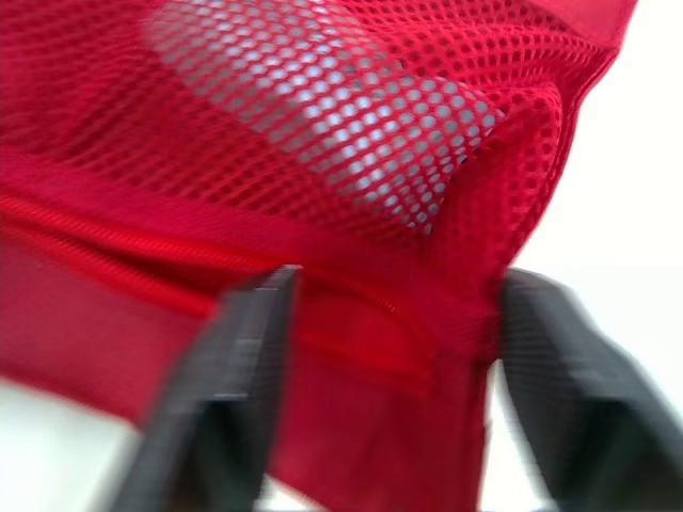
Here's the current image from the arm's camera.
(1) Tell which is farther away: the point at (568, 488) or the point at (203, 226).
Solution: The point at (203, 226)
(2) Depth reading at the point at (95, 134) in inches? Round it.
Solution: Roughly 4in
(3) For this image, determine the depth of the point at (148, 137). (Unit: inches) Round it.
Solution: Roughly 4in
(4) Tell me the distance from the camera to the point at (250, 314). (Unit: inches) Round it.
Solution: Roughly 3in
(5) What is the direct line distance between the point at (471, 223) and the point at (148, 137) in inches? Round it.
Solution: Roughly 3in
